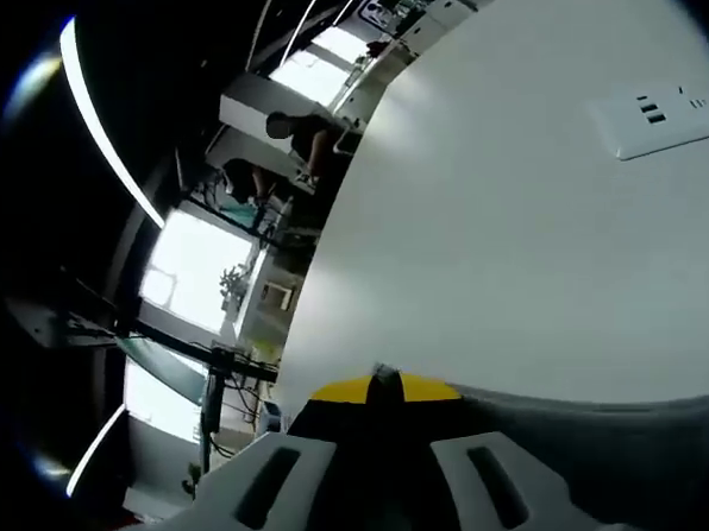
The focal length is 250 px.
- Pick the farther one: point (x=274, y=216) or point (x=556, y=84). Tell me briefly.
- It would be point (x=274, y=216).
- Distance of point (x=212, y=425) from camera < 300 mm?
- No.
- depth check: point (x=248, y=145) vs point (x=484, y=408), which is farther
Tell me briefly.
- It's point (x=248, y=145).
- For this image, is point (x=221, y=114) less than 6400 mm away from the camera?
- Yes.
